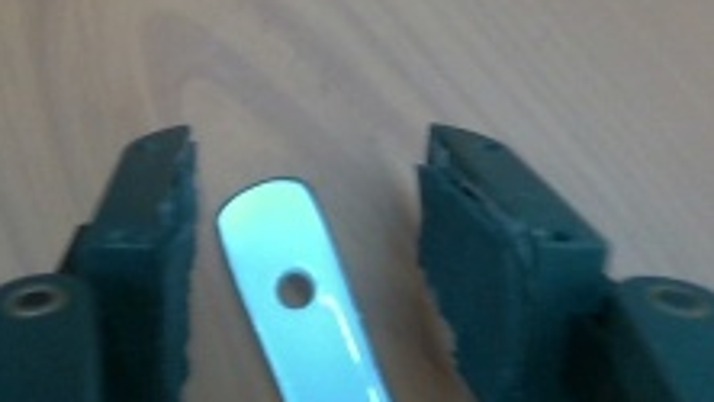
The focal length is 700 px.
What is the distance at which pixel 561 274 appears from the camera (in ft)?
0.240

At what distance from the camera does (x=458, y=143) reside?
0.311 ft

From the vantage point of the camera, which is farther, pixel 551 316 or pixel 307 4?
pixel 307 4

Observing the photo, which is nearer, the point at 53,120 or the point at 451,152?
the point at 451,152

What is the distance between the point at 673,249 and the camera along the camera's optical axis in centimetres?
12.7

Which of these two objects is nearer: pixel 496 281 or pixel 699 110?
pixel 496 281

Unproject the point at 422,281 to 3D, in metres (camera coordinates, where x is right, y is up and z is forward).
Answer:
(0.011, -0.013, 0.123)

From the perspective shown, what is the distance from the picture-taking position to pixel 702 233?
127 millimetres

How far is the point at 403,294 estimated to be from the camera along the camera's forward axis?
12.2 cm

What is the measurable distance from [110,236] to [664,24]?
4.31 inches

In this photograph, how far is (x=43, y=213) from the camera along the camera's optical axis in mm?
122

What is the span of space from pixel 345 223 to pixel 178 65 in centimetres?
4.3

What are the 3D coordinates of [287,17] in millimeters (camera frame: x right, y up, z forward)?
(-13, 35, 132)

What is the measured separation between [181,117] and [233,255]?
28 mm

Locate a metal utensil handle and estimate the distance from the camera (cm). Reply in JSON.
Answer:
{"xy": [326, 352], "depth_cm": 11.9}

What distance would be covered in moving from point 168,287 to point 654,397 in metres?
0.046

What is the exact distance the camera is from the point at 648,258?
0.413ft

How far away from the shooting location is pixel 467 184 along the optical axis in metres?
0.086
